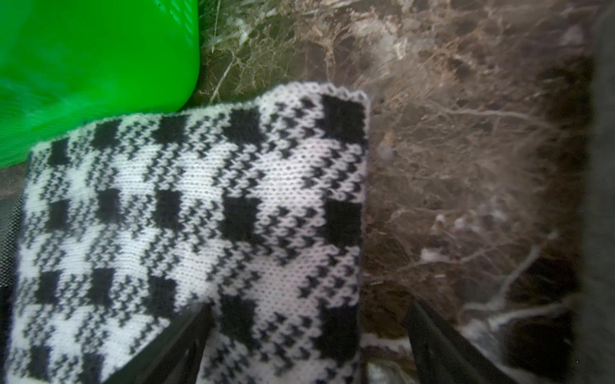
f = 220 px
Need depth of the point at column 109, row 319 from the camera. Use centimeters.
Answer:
11.7 centimeters.
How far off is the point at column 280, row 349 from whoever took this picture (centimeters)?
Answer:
8.1 centimeters.
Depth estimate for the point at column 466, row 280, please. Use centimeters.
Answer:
9.8 centimeters.
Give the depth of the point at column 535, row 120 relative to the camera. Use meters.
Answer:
0.094 meters.
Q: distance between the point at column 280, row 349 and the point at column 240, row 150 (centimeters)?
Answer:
7.6 centimeters.
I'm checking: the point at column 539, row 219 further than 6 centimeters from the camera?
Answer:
Yep.
